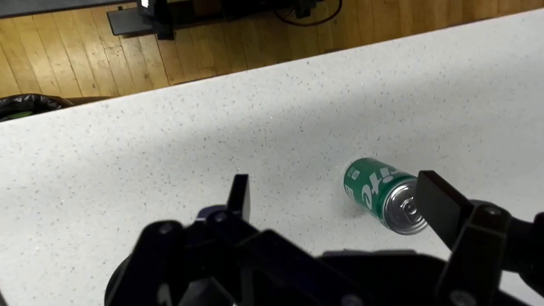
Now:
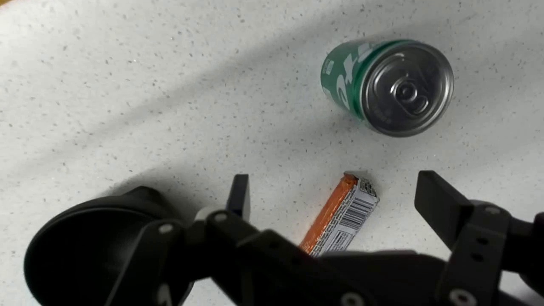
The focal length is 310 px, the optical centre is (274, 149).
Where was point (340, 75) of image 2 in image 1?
[366, 185]
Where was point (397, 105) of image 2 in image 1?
[403, 214]
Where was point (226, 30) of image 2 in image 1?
[290, 134]
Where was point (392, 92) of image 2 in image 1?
[402, 206]
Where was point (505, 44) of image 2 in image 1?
[464, 178]
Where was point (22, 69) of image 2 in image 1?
[146, 132]
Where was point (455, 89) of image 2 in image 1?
hidden
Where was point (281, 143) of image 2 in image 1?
[305, 218]
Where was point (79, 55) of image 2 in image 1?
[188, 131]
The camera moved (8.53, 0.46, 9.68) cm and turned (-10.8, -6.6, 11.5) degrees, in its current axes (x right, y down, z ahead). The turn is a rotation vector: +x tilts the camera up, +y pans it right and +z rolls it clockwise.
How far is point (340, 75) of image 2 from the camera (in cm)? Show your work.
Same point in image 1: (366, 185)
Lens distortion: small
With the camera's turn undone = (366, 185) rotated by (10.8, 6.6, -11.5) degrees = (406, 103)
Shift in x = 406 - 340 = 66 px
Pixels from centre = 406 - 274 = 132 px
Depth = (focal length × move right - pixels from centre × move ahead) / shift = (310 × 8.53 - 132 × 9.68) / 66 = (2644.3 - 1277.76) / 66 = 1366.54 / 66 = 20.7 cm
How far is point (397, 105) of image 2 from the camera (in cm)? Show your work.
Same point in image 1: (403, 214)
Lens distortion: small
With the camera's turn undone = (403, 214) rotated by (10.8, 6.6, -11.5) degrees = (450, 125)
Shift in x = 450 - 397 = 53 px
Pixels from centre = 450 - 274 = 176 px
Depth = (focal length × move right - pixels from centre × move ahead) / shift = (310 × 8.53 - 176 × 9.68) / 53 = (2644.3 - 1703.68) / 53 = 940.62 / 53 = 17.7 cm
